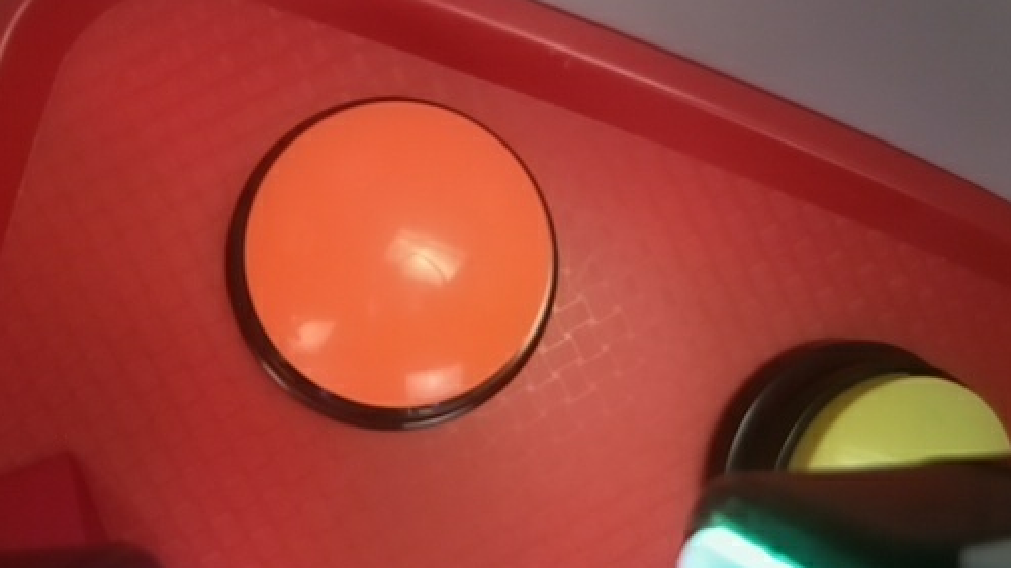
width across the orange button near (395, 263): 7.3 cm
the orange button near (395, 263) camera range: 15.2 cm
